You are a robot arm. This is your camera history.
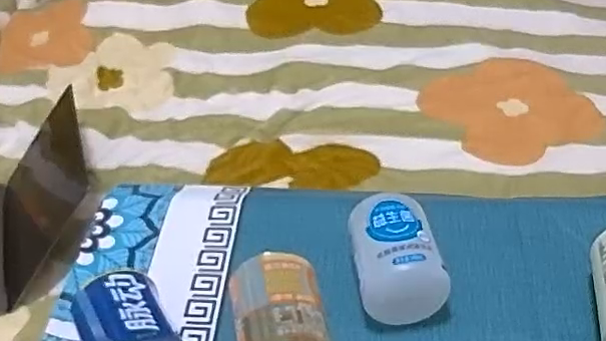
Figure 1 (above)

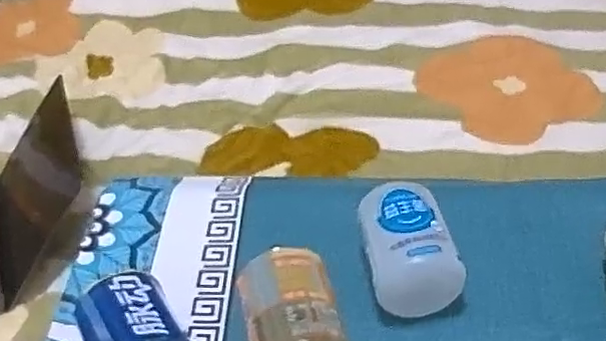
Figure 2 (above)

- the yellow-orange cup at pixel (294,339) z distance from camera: 33.7 centimeters
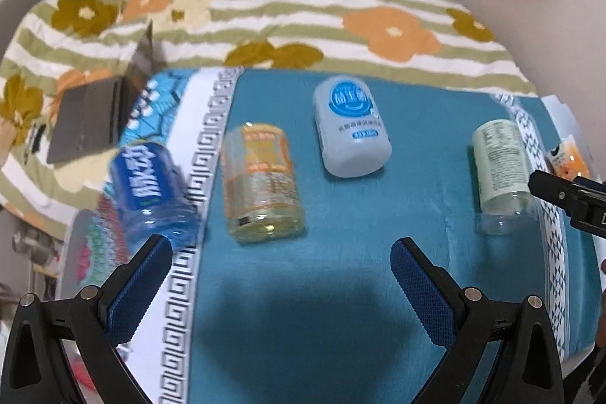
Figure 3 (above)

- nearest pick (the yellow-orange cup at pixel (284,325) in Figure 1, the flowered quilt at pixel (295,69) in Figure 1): the yellow-orange cup
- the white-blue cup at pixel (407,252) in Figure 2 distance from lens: 37.9 centimeters
